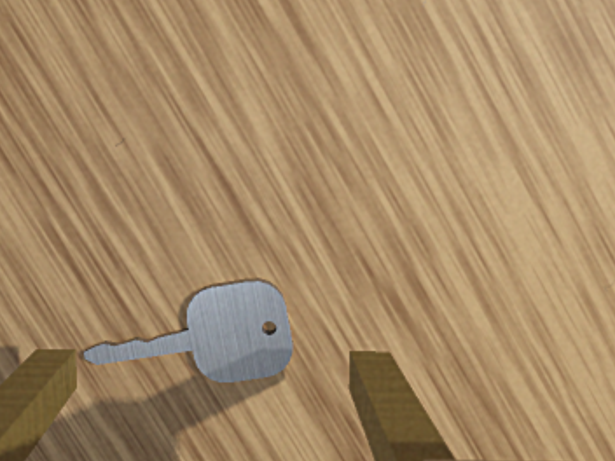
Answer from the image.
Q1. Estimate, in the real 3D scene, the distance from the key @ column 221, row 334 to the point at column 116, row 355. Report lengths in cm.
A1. approximately 3.0cm

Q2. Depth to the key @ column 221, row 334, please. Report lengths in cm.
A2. approximately 13.5cm

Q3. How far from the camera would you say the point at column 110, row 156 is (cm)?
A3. approximately 12.6cm

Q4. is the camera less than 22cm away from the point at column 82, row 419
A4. yes

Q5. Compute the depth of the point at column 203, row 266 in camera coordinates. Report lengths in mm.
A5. approximately 134mm

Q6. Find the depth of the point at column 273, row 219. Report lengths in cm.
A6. approximately 13.3cm

